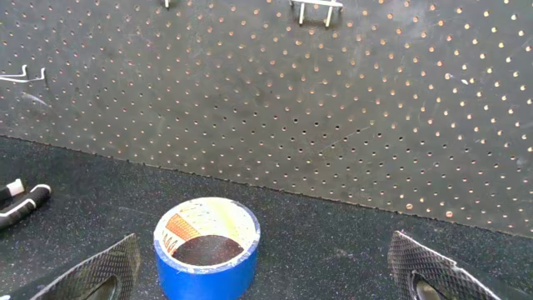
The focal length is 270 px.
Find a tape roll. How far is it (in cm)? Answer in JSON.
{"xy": [208, 232], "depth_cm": 28.4}
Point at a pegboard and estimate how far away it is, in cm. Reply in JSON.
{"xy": [365, 112], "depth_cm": 31.9}
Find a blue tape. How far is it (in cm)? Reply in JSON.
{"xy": [221, 282], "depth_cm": 20.9}
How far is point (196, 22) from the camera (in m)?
0.310
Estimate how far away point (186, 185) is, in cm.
36.7
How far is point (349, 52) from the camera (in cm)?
29.7
